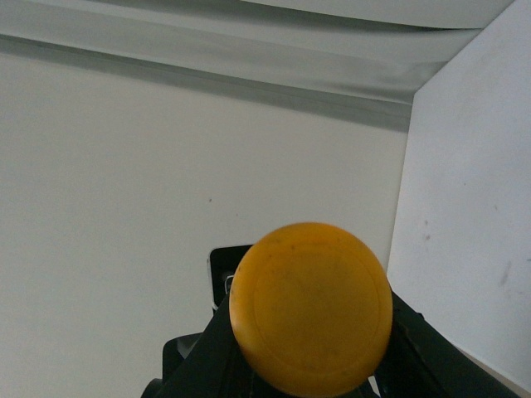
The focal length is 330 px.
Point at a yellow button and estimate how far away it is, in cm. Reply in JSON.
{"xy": [310, 306], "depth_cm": 6.8}
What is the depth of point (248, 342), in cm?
6.7
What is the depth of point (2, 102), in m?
0.773
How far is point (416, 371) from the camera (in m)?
0.065
